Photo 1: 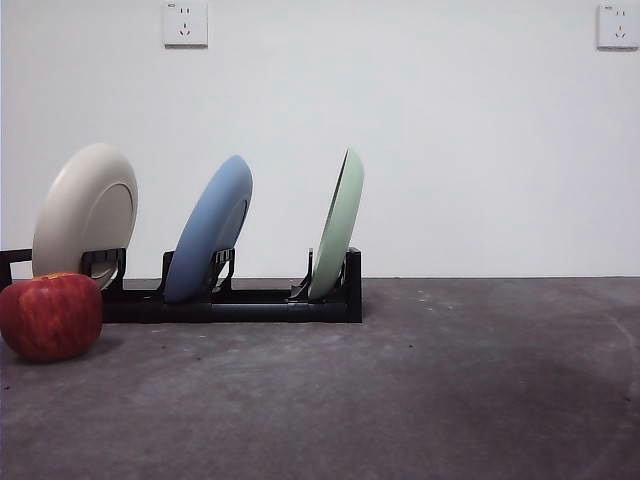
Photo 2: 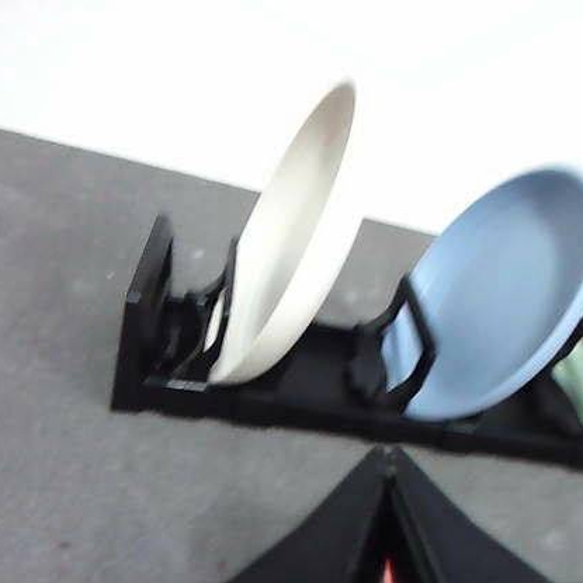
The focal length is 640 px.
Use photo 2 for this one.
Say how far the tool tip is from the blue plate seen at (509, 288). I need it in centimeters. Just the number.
34.7
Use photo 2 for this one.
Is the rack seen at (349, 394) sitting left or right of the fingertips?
left
